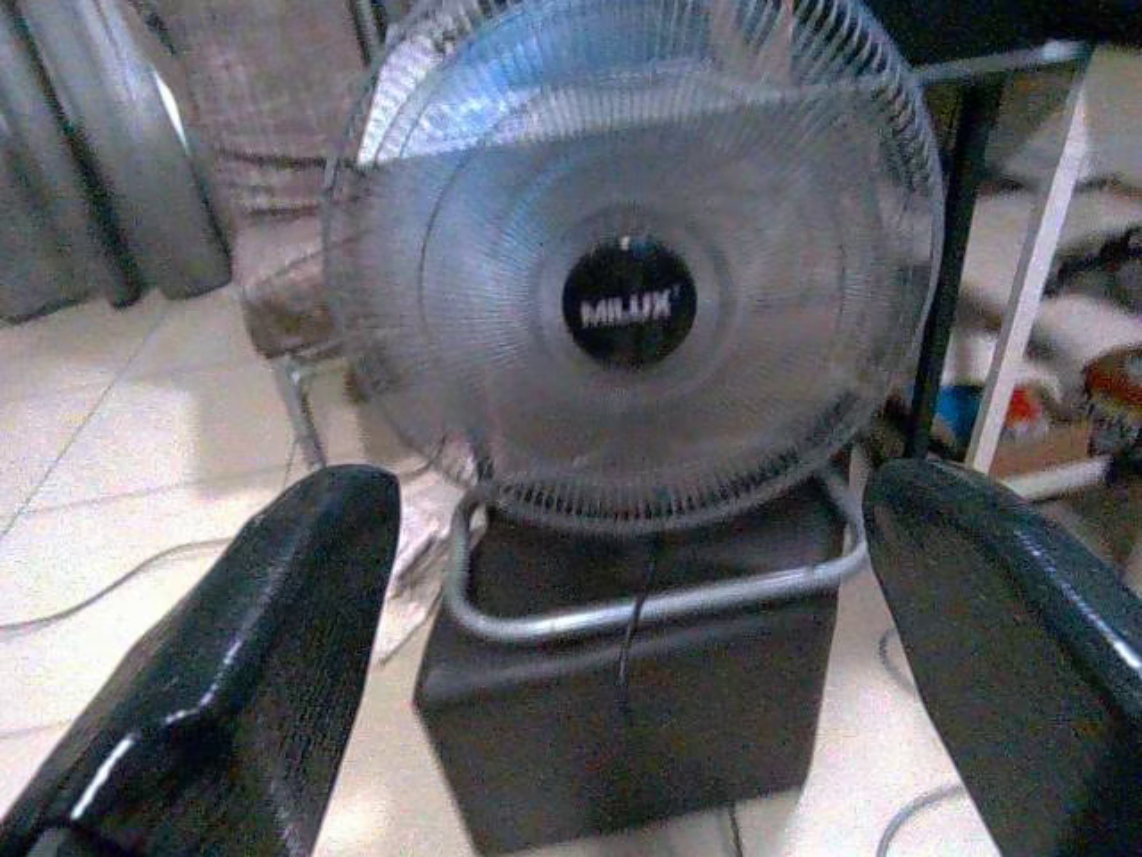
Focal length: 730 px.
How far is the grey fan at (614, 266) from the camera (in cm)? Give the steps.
Real size: about 42.0 cm
Opposite edges: (329, 266), (934, 266)
Size in the image = 934 - 329 = 605 px
Distance = focal length * real size / size in the image = 730 * 42.0 / 605 = 50.7 cm
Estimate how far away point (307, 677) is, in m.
0.071
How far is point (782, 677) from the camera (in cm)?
65.6
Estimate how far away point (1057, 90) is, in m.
0.712
